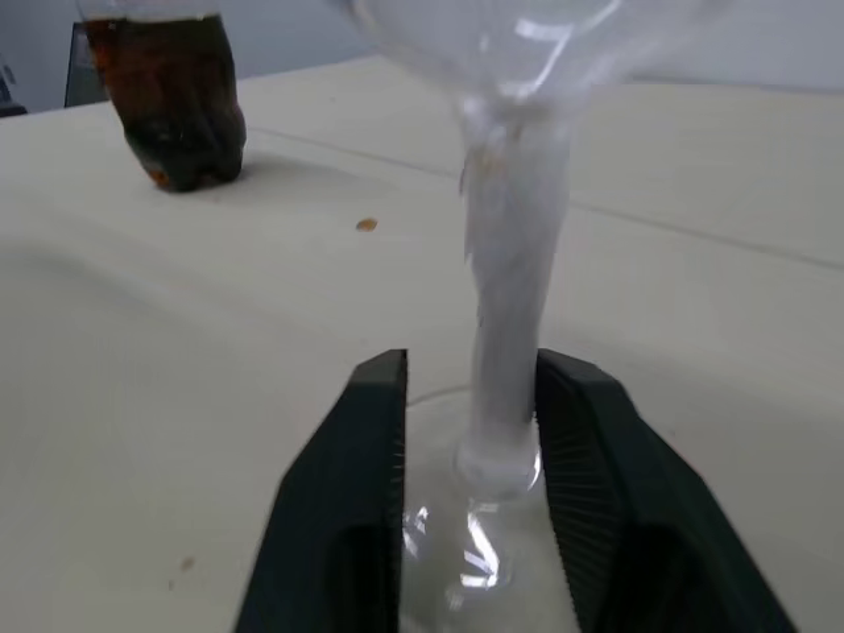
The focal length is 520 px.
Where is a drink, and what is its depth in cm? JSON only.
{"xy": [165, 71], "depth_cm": 26.2}
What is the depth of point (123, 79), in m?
0.261
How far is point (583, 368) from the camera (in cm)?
8.0
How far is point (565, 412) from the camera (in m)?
0.077
